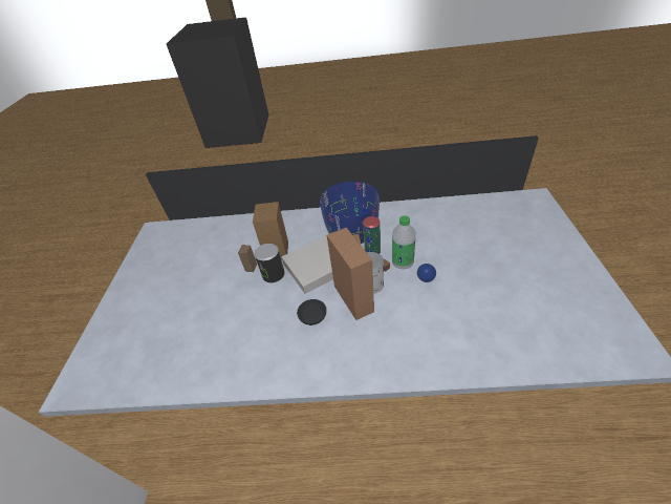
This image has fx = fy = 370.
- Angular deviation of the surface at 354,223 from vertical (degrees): 1
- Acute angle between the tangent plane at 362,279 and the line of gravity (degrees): 0
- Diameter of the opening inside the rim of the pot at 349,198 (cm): 19.2
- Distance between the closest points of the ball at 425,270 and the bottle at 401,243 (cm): 3.8
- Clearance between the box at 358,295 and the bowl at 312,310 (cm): 5.9
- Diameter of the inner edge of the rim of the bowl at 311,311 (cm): 8.1
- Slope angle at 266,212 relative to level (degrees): 0
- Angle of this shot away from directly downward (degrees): 46
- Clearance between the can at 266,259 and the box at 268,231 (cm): 2.8
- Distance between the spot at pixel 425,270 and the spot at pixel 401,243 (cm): 10.6
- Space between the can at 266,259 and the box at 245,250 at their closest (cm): 3.5
